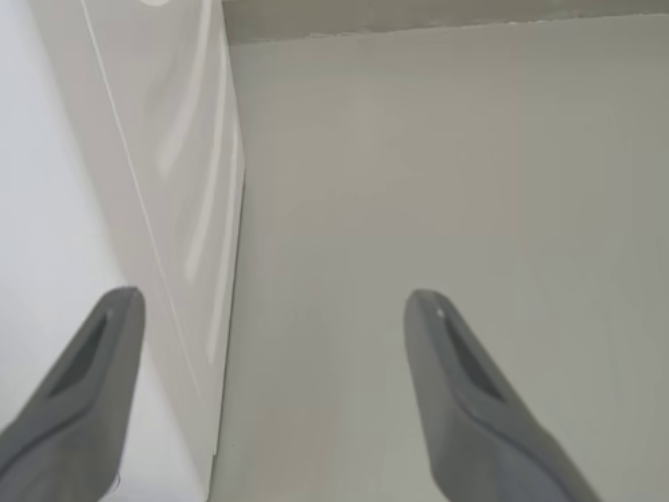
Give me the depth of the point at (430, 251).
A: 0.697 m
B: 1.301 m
A
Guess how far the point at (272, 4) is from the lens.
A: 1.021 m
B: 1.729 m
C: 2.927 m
A
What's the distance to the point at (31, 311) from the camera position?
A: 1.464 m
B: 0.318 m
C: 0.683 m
B
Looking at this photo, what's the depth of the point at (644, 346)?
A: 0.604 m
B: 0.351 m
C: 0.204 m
A
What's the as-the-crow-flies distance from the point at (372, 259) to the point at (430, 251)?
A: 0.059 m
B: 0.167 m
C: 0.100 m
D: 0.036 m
A
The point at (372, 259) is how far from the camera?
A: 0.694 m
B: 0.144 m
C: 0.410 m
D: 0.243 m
A
